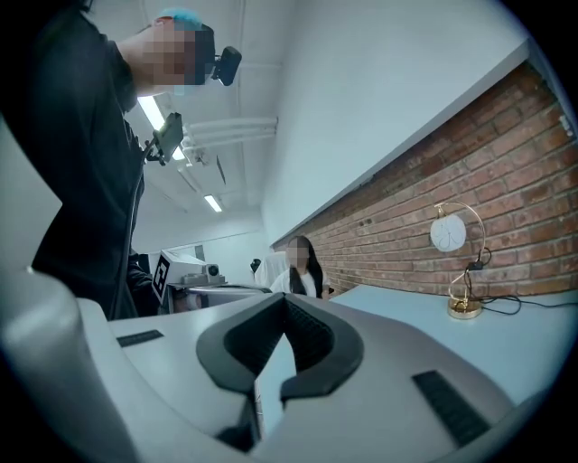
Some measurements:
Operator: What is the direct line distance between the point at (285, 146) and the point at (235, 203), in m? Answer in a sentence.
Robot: The Euclidean distance from the point at (285, 146) to the point at (235, 203) measures 3.47 metres.
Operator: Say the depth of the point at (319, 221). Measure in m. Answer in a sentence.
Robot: The point at (319, 221) has a depth from the camera of 1.46 metres.
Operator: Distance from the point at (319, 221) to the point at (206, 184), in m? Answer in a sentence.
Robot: The 3D distance between the point at (206, 184) and the point at (319, 221) comes to 2.62 metres.
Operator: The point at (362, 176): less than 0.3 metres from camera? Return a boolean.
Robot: false
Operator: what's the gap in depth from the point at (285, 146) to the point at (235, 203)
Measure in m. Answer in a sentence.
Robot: From the viewpoint, the point at (235, 203) is farther than the point at (285, 146) by approximately 2.98 metres.
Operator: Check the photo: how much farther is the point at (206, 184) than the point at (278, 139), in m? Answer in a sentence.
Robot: Relative to the camera, the point at (206, 184) is deeper than the point at (278, 139) by 0.93 metres.
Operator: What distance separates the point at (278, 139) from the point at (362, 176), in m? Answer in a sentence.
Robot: The point at (278, 139) and the point at (362, 176) are 1.57 metres apart.
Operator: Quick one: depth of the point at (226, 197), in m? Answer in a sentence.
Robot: The camera is separated from the point at (226, 197) by 3.97 metres.
